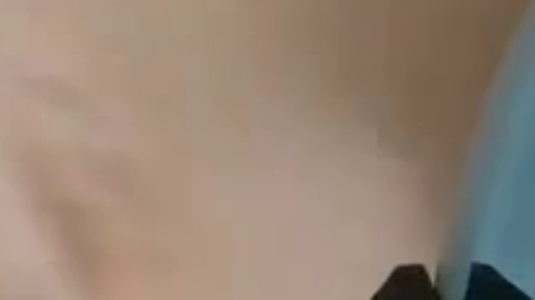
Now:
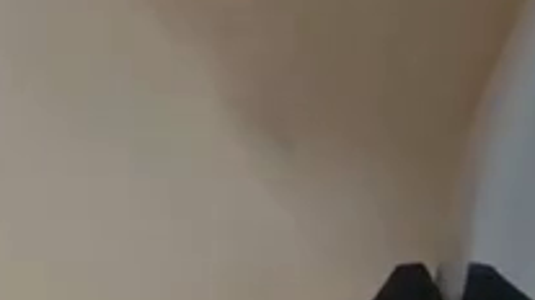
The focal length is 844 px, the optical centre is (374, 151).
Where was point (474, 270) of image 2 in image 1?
on the gripper
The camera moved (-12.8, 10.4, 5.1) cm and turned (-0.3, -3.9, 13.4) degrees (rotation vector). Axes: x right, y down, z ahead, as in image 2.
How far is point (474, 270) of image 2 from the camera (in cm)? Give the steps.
Match in image 1: it moves with the camera, so can't triangulate
Depth: about 10.5 cm
